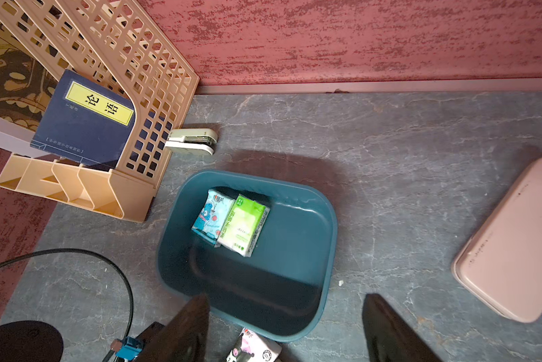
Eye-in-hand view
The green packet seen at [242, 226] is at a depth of 0.33 metres.
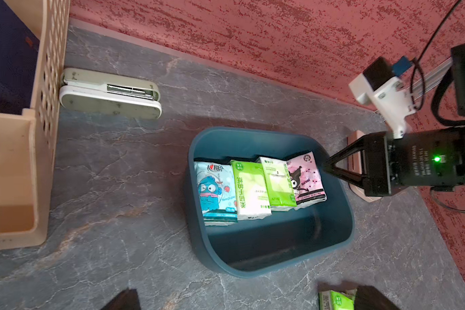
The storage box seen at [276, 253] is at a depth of 0.32 metres.
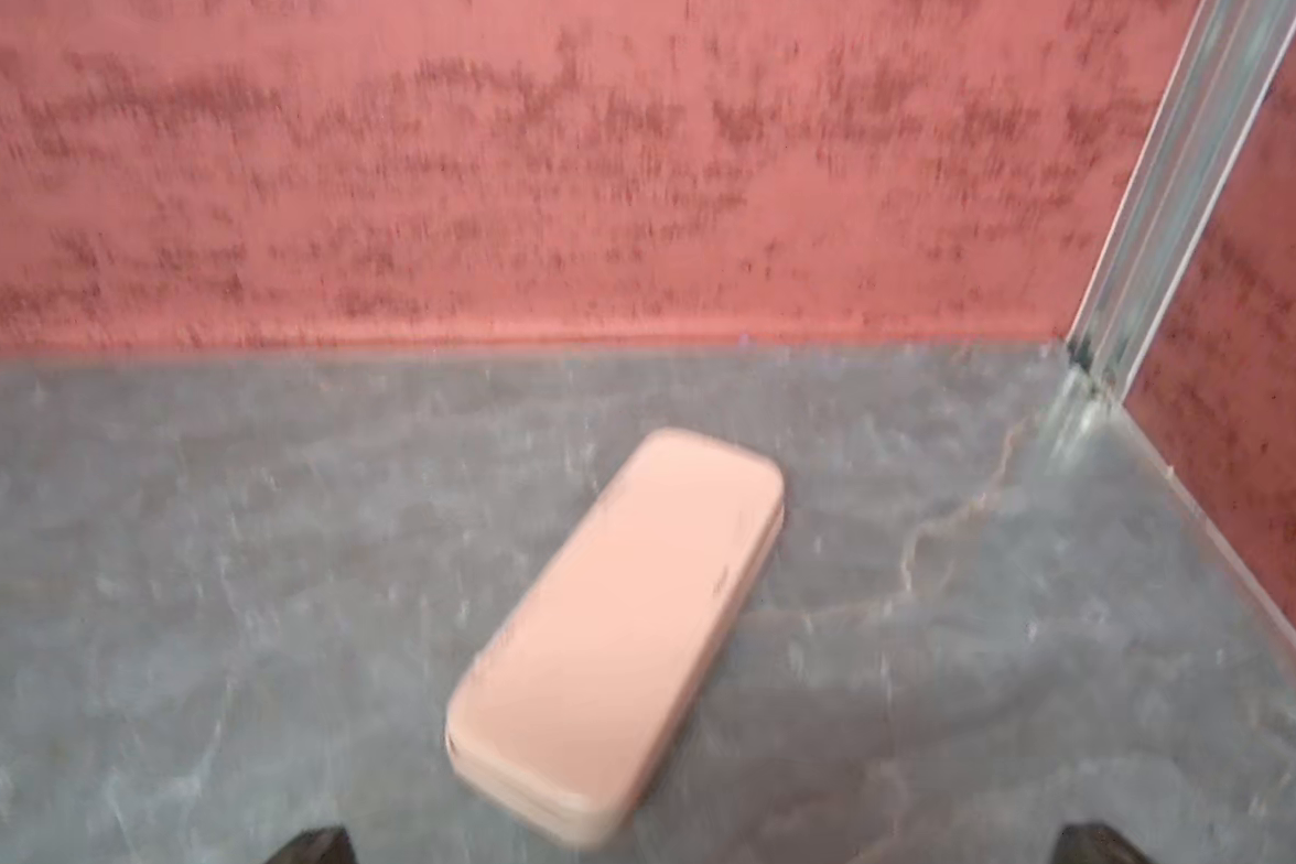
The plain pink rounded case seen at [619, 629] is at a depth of 0.27 metres.
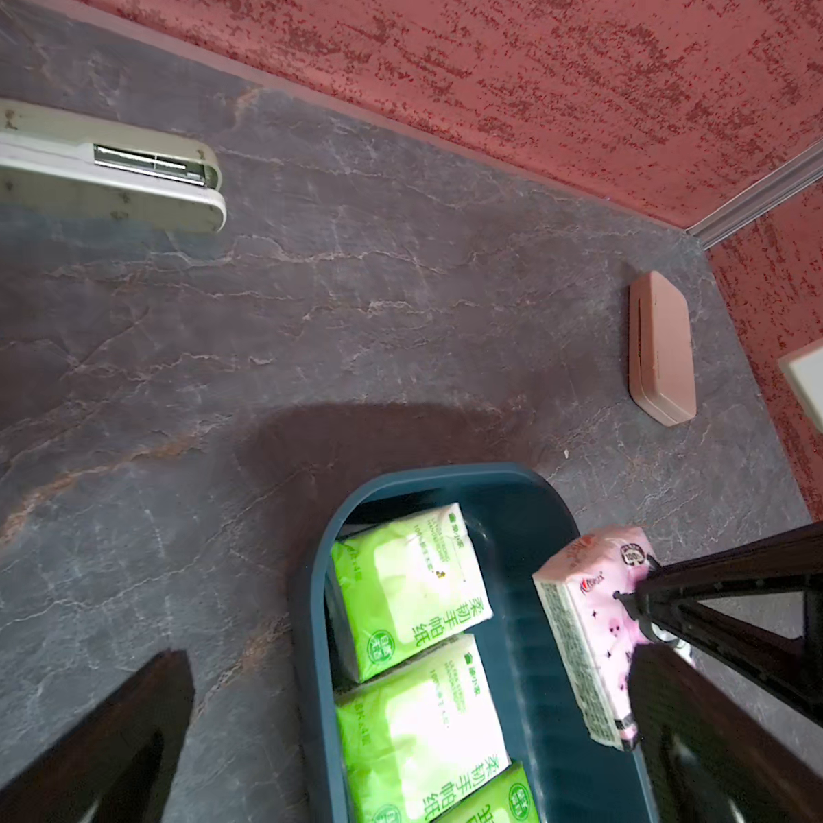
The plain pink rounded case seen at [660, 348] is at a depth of 0.47 metres.
